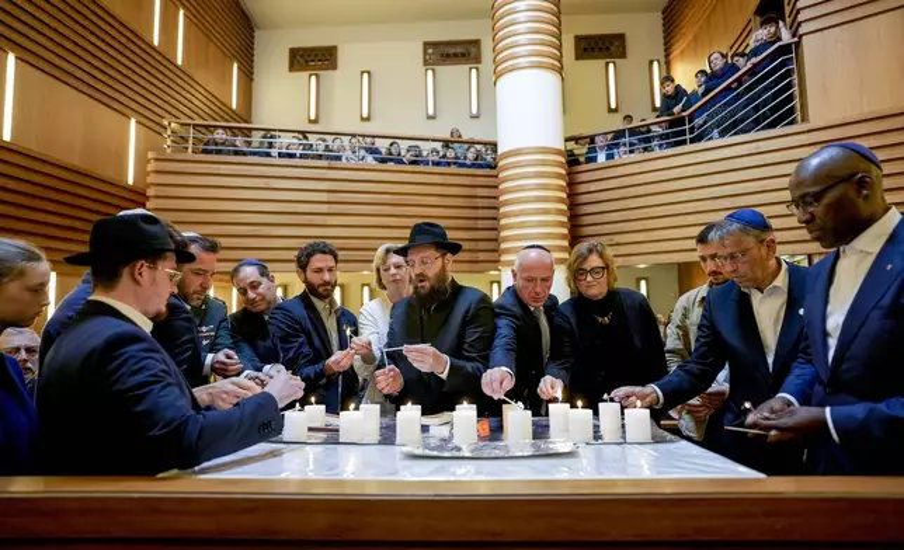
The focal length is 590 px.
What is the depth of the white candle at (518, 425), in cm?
184.2
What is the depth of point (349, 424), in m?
1.89
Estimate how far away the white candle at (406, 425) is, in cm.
183.6
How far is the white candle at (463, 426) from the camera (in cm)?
177.7
